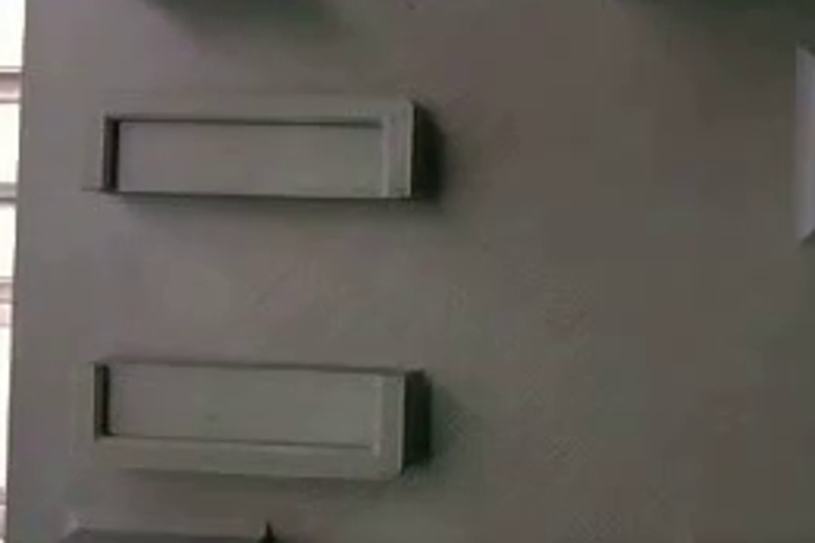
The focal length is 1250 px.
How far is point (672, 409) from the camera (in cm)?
21.8
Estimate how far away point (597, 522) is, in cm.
21.9
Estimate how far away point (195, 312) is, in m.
0.224
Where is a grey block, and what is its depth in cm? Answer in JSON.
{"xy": [214, 145], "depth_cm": 21.6}
